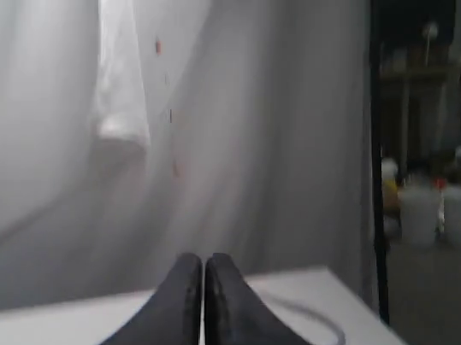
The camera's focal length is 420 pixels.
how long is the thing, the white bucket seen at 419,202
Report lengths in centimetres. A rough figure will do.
42 centimetres
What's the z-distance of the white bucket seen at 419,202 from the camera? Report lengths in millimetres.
2738 millimetres
